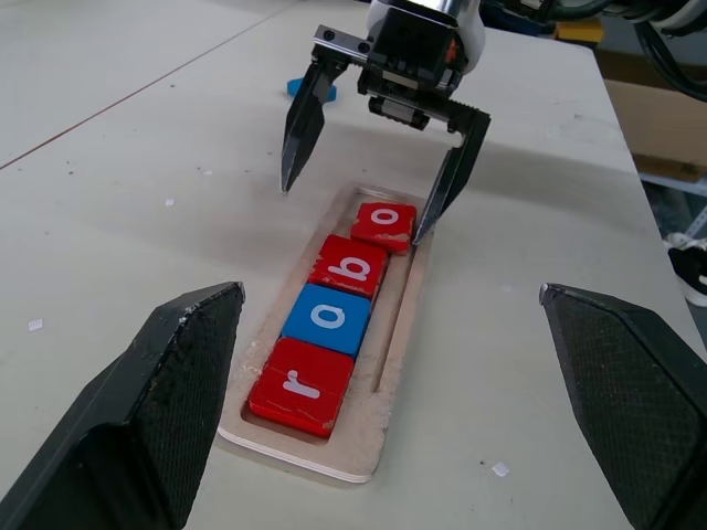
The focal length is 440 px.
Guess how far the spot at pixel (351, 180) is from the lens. 26.9 cm
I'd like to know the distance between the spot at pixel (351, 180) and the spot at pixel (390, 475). 17.5 cm
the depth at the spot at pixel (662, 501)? 6.3 cm
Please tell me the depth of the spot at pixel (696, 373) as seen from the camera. 6.3 cm
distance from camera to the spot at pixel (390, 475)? 14.6 cm
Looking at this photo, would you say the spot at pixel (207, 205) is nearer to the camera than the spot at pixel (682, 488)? no
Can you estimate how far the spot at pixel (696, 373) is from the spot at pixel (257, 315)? 15.3 cm
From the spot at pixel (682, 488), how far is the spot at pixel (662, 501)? 0.5 cm
